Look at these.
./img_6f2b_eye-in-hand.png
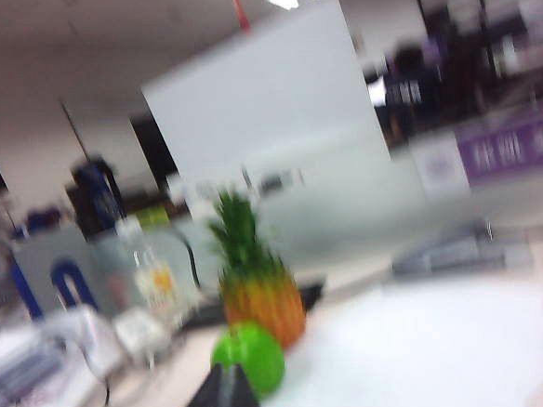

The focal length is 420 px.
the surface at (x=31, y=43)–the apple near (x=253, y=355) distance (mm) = 4802
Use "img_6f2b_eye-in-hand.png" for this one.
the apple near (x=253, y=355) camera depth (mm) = 437
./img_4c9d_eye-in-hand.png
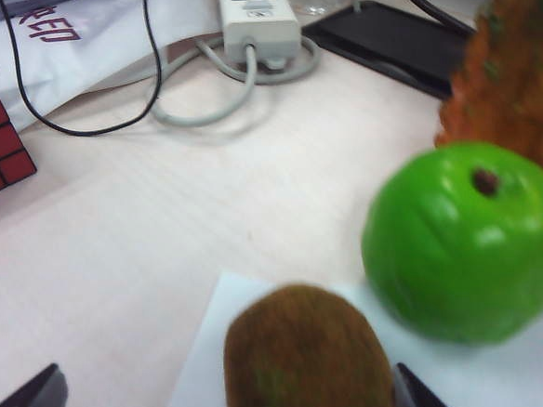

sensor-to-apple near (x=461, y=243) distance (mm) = 145
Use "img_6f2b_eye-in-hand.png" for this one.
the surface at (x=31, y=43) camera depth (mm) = 4217
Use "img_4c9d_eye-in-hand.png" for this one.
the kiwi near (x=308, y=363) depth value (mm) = 126
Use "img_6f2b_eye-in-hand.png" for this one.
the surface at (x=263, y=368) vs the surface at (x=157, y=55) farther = surface at (x=157, y=55)
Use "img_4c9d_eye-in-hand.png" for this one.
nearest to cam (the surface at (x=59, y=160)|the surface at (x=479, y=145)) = surface at (x=479, y=145)
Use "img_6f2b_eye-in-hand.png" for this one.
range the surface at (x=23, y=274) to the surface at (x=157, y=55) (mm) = 4875
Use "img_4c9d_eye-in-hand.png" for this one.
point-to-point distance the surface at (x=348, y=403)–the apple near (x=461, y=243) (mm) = 66
